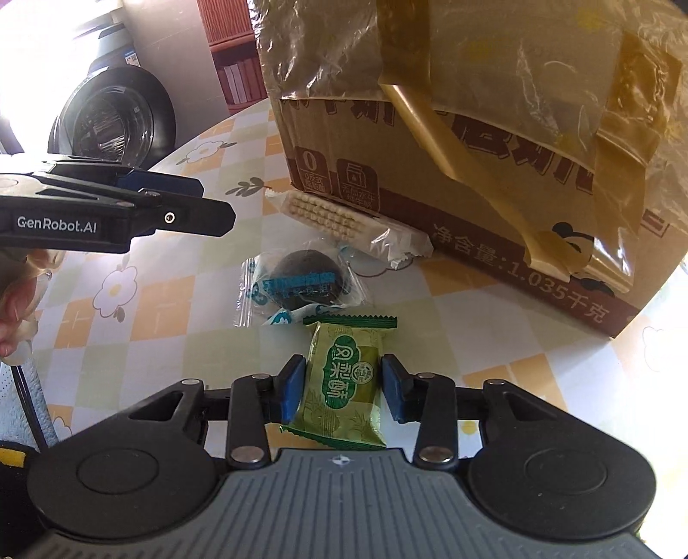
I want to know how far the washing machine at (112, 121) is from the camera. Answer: about 854 mm
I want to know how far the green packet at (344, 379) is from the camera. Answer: about 120 mm
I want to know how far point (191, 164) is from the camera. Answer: about 355 mm
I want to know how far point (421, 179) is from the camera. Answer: about 180 mm
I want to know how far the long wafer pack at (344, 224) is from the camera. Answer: about 191 mm
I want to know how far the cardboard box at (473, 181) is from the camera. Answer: about 96 mm
